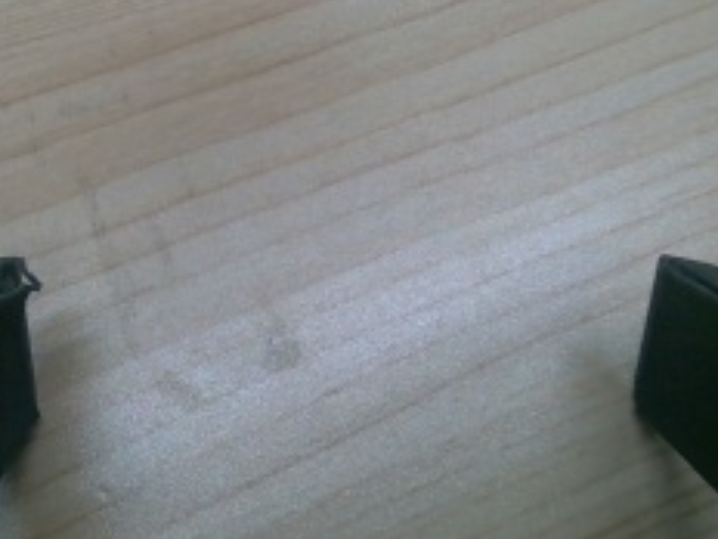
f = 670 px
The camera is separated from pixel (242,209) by 113 mm.
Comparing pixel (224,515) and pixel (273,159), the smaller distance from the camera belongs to pixel (224,515).
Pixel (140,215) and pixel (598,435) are 81 mm apart.
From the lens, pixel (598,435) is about 109 mm away.
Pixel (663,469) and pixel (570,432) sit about 14 mm from each other.
